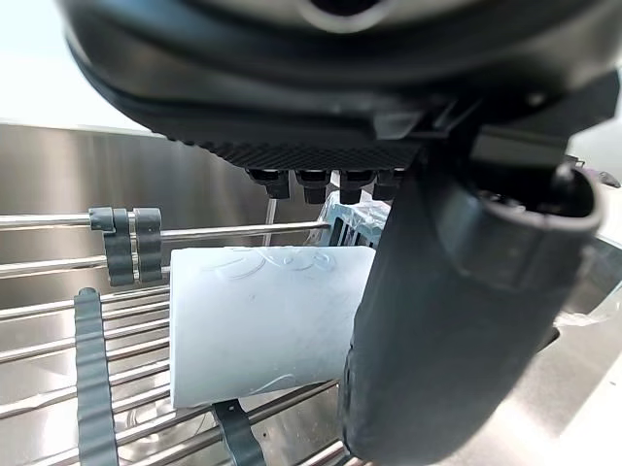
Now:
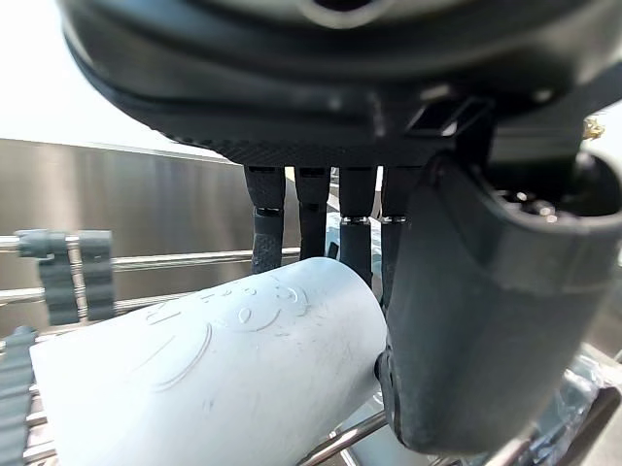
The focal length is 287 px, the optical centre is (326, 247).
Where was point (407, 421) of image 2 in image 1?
on the gripper
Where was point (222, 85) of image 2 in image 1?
on the gripper
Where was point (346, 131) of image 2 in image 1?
on the gripper
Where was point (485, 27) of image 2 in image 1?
on the gripper
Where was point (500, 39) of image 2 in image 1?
on the gripper
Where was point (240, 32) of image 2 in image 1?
on the gripper
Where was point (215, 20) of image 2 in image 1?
on the gripper
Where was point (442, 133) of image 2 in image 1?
on the gripper
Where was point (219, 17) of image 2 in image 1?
on the gripper
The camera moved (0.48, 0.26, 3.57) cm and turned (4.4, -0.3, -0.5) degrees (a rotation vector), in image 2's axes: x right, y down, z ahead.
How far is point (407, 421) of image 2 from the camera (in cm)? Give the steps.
Match in image 1: it moves with the camera, so can't triangulate
Estimated depth ≈ 6.7 cm
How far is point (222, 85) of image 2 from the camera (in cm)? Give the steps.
Match in image 1: it moves with the camera, so can't triangulate
Estimated depth ≈ 4.6 cm
